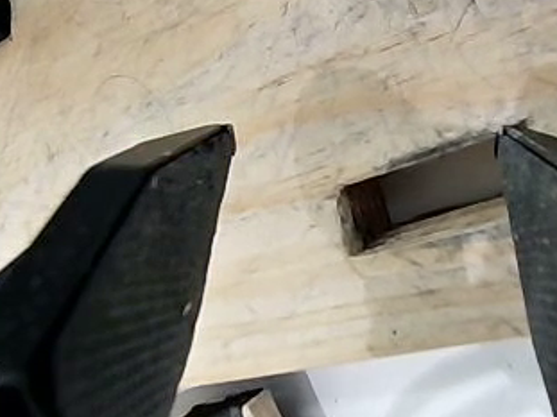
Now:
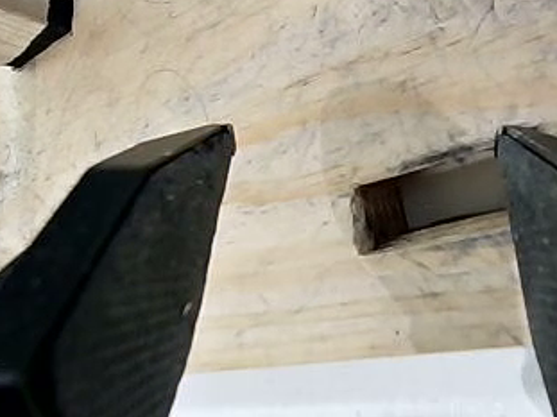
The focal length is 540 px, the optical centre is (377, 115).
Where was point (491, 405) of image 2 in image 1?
hidden
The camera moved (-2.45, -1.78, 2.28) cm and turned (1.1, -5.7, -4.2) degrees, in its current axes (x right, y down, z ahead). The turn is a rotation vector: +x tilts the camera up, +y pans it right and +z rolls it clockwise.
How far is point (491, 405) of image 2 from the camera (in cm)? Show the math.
In image 1: hidden, so can't triangulate
Depth by eye: about 11.0 cm
